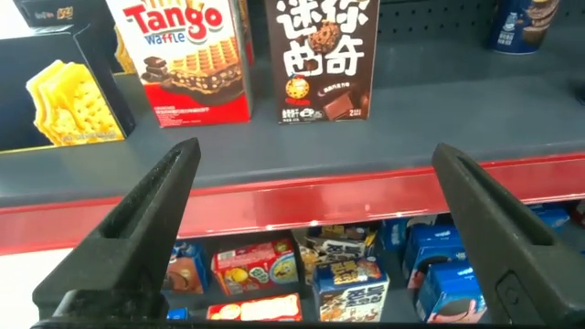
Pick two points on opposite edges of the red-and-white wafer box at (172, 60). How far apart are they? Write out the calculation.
Real size: about 9.9 cm
Endpoints: (134, 64), (242, 55)
Size in pixels = sqrt((242 - 134)^2 + (64 - 55)^2) = 108 px
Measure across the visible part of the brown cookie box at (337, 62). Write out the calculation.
Real size: about 8.9 cm
Endpoints: (272, 62), (373, 62)
Size in pixels = 373 - 272 = 101 px
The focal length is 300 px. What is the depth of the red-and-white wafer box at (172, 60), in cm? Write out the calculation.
Depth = focal length * real size / size in pixels = 300 * 9.9 / 108 = 27.5 cm
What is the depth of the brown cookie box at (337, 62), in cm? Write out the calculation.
Depth = focal length * real size / size in pixels = 300 * 8.9 / 101 = 26.4 cm
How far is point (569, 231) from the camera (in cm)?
67.9
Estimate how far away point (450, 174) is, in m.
0.113
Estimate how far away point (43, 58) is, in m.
0.249
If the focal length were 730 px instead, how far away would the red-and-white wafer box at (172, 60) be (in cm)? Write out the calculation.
Depth = focal length * real size / size in pixels = 730 * 9.9 / 108 = 66.9 cm
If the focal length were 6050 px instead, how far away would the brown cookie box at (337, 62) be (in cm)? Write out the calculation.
Depth = focal length * real size / size in pixels = 6050 * 8.9 / 101 = 533.1 cm
